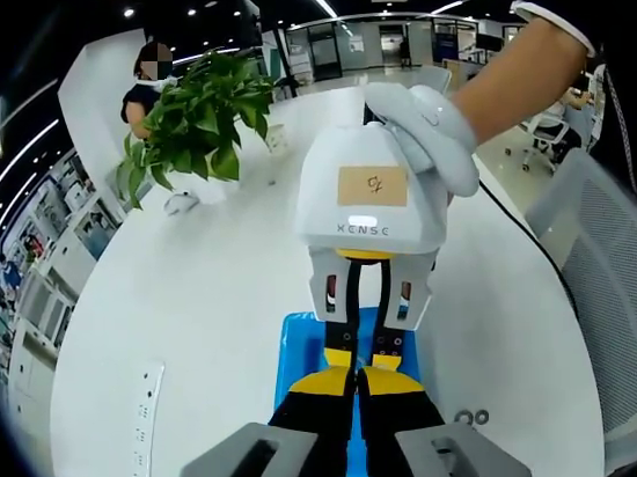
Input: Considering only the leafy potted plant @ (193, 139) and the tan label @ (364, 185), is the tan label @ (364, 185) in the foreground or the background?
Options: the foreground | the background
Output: the foreground
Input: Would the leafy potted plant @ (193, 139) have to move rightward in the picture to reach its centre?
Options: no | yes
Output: yes
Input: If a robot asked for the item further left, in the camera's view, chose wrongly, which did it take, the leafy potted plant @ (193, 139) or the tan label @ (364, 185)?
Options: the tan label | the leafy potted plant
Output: the tan label
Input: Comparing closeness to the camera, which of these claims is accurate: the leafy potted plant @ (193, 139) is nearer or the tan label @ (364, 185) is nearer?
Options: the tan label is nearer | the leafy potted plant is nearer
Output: the tan label is nearer
